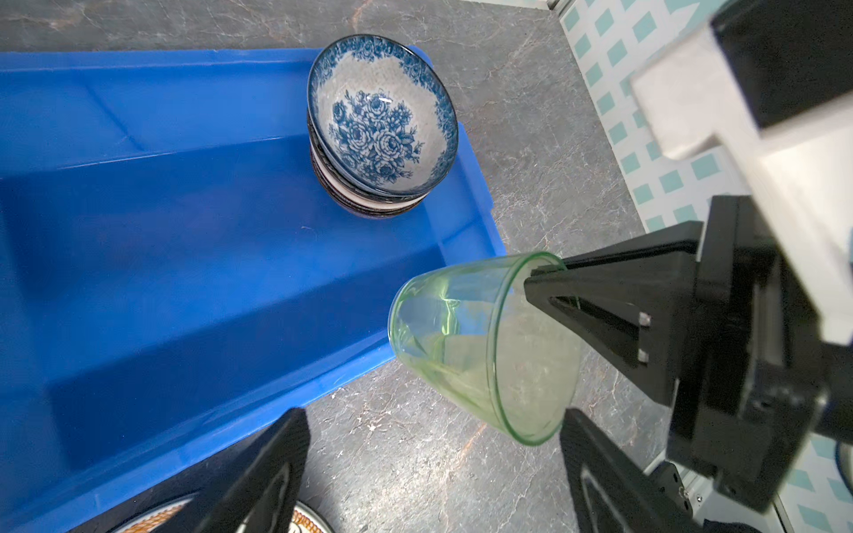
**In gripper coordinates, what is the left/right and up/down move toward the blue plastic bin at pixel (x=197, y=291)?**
left: 200mm, down: 52mm

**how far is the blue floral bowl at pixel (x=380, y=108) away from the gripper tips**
251mm

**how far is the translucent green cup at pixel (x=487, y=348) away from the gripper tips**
39mm

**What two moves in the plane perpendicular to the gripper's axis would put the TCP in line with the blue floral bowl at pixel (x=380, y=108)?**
left: 42mm, up: 80mm

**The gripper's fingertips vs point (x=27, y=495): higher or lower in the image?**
higher

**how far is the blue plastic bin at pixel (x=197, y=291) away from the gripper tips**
261mm

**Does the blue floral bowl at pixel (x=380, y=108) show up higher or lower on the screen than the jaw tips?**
higher

